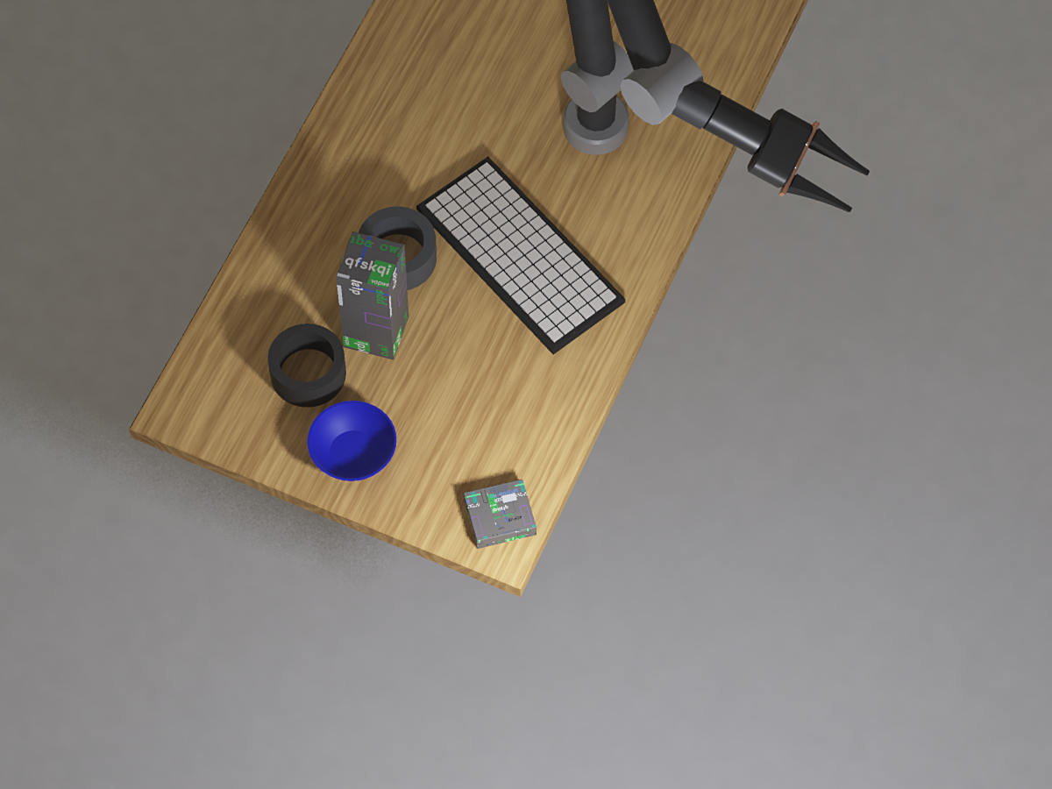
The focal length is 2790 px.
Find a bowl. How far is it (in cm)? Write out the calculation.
Position in the image: (351, 440)
Opposite edges: (313, 460), (391, 421)
Span in the image = sqrt((391 - 313)^2 + (460 - 421)^2) = 87 px
Physical span: about 11.6 cm
Distance = focal length * physical span / span in the image = 2790 * 11.6 / 87 = 372.0 cm
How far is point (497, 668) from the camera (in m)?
4.341
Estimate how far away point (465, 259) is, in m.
3.877
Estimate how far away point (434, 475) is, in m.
3.734
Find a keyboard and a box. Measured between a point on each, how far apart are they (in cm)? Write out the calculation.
Keyboard: pixel (521, 255), depth: about 387.3 cm
Box: pixel (500, 514), depth: about 367.9 cm
Gap across the image: about 35.2 cm
Depth gap = 387.3 - 367.9 = 19.4 cm
Straight-line distance = sqrt(gap across the image^2 + depth gap^2) = sqrt(35.2^2 + 19.4^2) = 40.2 cm
